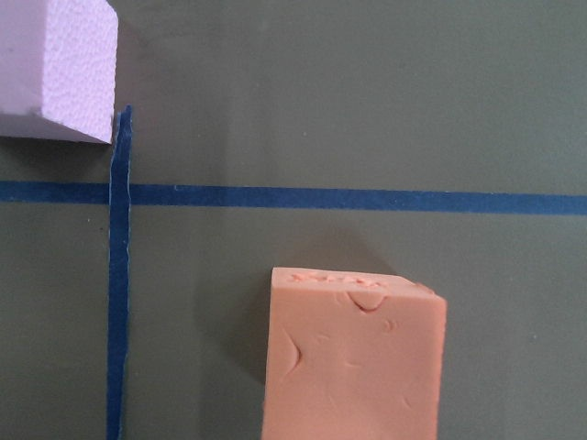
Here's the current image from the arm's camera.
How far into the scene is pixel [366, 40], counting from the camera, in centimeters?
about 20.3 centimeters
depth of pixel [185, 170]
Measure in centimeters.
about 20.0 centimeters
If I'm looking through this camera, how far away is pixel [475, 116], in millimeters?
about 206 millimeters
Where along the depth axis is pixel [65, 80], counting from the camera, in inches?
about 6.0 inches
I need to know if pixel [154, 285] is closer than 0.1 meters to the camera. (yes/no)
no
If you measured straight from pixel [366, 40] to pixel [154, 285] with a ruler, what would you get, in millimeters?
about 153 millimeters
